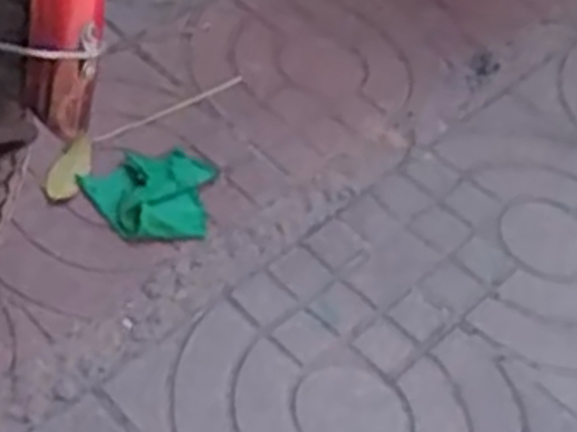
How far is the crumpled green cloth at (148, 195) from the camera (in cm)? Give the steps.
Opposite edges: (79, 179), (215, 178)
Physical size ≈ 12.6 cm
Apparent size = √((215 - 79)² + (179 - 178)²) = 136 px
Focal length ≈ 1000 px
Depth = focal length · physical size / apparent size = 1000 · 12.6 / 136 = 92.6 cm
